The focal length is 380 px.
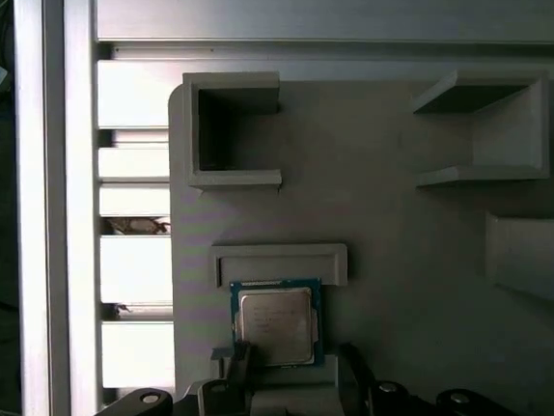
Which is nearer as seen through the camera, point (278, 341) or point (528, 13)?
point (278, 341)

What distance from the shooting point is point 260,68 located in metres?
0.176

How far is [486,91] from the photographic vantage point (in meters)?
0.141

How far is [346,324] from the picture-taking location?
0.558ft

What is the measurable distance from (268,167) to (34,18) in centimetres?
12.6

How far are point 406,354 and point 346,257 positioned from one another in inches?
2.22

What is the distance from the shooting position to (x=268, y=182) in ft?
0.438

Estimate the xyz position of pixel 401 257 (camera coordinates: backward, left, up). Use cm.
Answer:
(-17.0, -5.6, -2.2)

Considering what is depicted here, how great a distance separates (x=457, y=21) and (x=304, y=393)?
0.184 m

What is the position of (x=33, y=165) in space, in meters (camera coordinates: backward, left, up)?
(-0.172, 0.111, 0.019)

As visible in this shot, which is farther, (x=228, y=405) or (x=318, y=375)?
(x=318, y=375)

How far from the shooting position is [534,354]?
17.3 centimetres

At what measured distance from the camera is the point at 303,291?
156mm

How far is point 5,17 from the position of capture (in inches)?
39.13

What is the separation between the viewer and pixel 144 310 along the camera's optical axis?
177 mm

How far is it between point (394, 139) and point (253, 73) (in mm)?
72

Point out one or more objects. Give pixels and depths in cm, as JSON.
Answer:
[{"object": "grey holder tray", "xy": [399, 227], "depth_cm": 17.0}, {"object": "cpu", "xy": [275, 324], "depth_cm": 15.6}, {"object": "aluminium rail", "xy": [56, 208], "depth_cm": 17.5}]

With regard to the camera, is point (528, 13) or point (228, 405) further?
point (528, 13)
